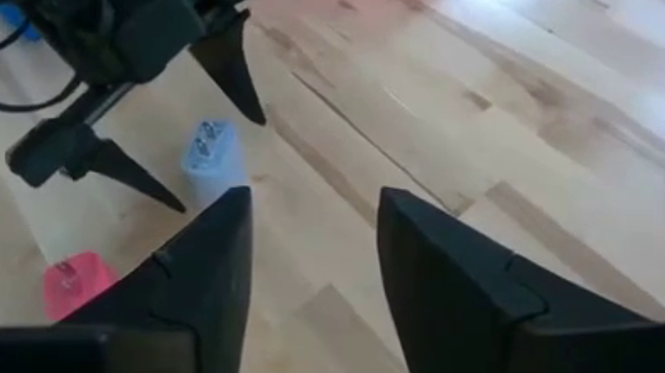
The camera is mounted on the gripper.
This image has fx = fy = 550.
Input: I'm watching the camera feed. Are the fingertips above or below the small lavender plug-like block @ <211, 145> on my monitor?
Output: below
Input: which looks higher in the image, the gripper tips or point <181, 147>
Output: point <181, 147>
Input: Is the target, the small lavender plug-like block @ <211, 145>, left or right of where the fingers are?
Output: left
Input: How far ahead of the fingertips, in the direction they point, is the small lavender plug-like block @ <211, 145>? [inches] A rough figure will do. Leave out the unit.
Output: 9
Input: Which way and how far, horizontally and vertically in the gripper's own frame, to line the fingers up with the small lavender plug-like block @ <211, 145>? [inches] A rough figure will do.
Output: left by 2, then down by 3
